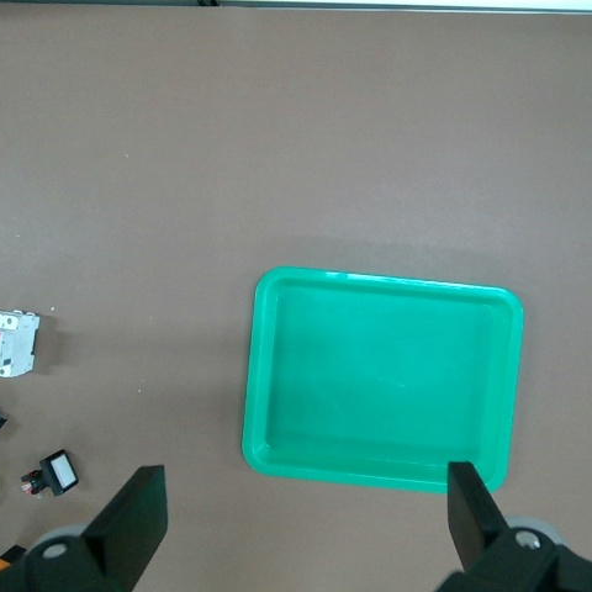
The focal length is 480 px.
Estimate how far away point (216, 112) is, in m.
0.610
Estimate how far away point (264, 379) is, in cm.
60.6
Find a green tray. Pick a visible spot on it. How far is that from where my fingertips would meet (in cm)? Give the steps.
Where the fingertips would meet: at (306, 471), depth ≈ 16.4 cm
Green tray: at (382, 376), depth ≈ 61.7 cm
Ahead = object depth - fingertip depth = 61.7 - 16.4 = 45.3 cm
Right of the fingertips ≈ 6.8 cm
Down from the fingertips ≈ 4.2 cm
Total distance = √(ahead² + right² + down²) = √(45.3² + 6.8² + 4.2²) = 46.0 cm
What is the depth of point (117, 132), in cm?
61.5
